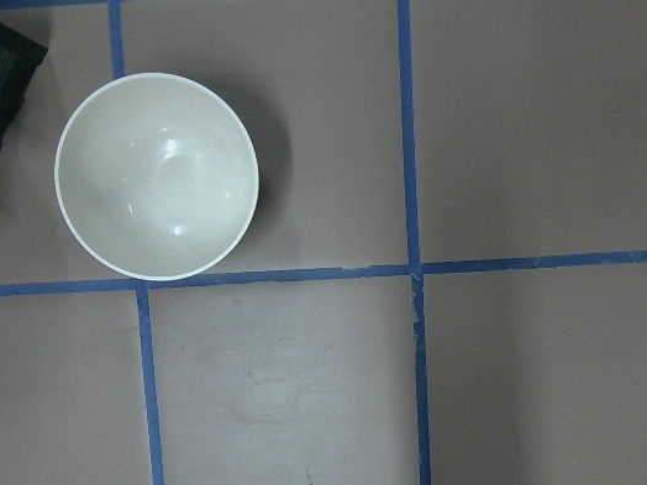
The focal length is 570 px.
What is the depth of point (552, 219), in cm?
48.8
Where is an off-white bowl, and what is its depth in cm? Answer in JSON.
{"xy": [158, 174], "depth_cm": 48.5}
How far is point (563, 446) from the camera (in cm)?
51.1
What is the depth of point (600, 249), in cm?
49.1
